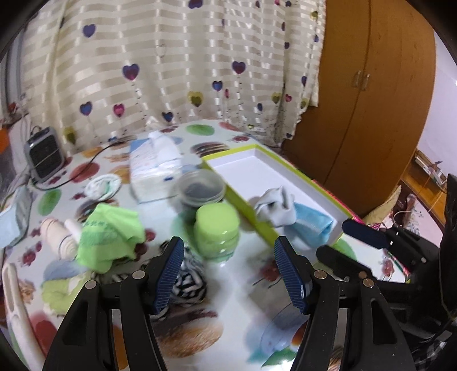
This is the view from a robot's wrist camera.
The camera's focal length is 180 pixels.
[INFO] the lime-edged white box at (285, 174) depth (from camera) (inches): 14.4
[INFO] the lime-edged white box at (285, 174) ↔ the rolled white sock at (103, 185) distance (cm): 36.2
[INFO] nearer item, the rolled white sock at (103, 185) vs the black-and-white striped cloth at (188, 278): black-and-white striped cloth
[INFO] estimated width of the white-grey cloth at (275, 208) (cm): 5.2
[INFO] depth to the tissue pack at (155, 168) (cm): 25.3
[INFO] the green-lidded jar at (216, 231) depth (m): 0.186
